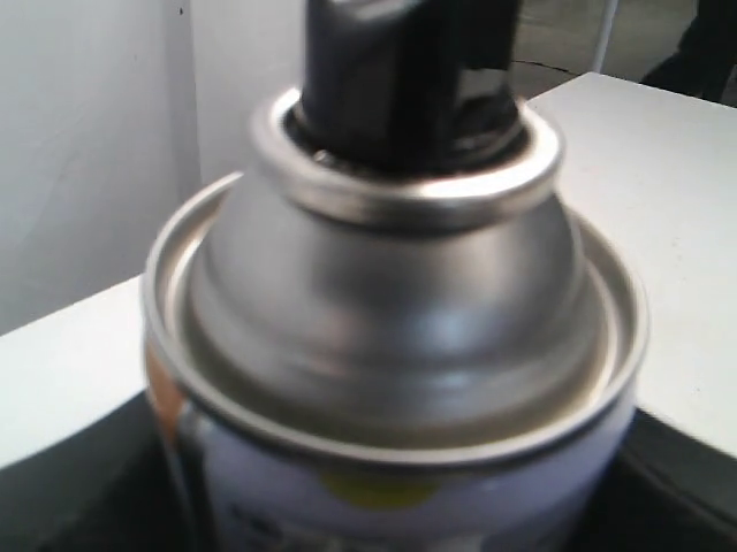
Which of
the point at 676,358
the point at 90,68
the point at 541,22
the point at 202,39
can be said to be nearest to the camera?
the point at 676,358

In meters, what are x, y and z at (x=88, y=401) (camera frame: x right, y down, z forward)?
(-0.120, 0.065, 0.247)

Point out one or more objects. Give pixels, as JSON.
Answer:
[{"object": "silver shoulder", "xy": [392, 312]}, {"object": "nozzle", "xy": [403, 68]}]

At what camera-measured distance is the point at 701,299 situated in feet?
1.023

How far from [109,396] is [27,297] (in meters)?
0.271

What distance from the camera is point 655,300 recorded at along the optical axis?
308 mm

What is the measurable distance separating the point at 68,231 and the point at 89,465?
45.6 centimetres

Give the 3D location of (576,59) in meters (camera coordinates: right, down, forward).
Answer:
(1.075, -0.980, 2.929)

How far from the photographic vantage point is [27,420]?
237mm

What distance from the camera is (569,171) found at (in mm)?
425

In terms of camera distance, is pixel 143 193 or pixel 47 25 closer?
pixel 47 25

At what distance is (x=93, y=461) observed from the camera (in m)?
0.071

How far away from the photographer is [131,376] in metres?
0.259

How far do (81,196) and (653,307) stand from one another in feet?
1.400

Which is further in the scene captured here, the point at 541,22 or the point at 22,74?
the point at 541,22

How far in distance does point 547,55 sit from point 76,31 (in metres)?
2.912

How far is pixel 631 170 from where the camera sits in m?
0.433

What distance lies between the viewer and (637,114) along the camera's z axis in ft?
1.730
